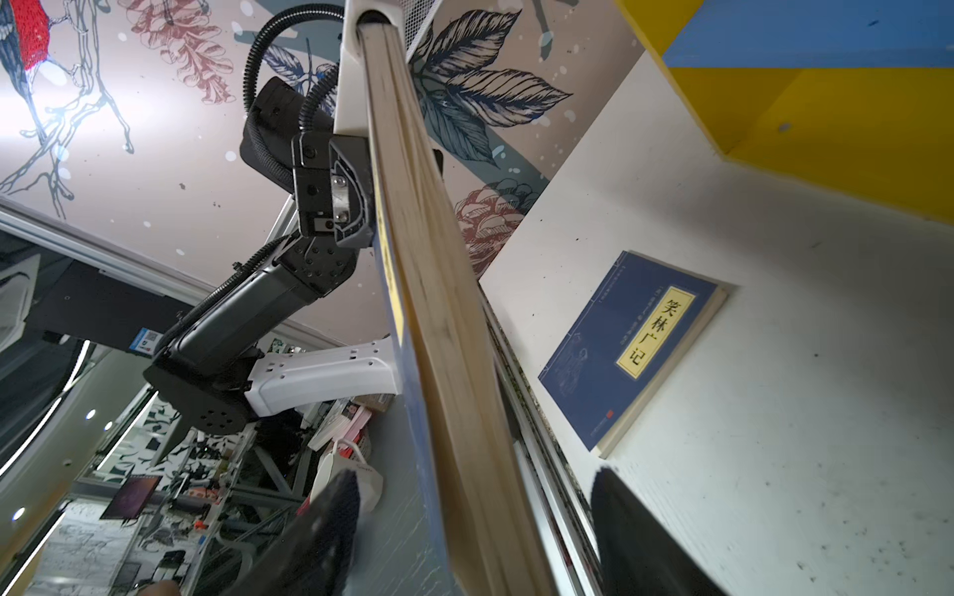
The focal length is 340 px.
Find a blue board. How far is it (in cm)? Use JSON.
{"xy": [737, 34], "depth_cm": 23.5}
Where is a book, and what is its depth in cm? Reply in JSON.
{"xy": [644, 317], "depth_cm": 34.7}
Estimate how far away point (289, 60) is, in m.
0.54
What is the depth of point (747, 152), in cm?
33.7
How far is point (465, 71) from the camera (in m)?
0.60
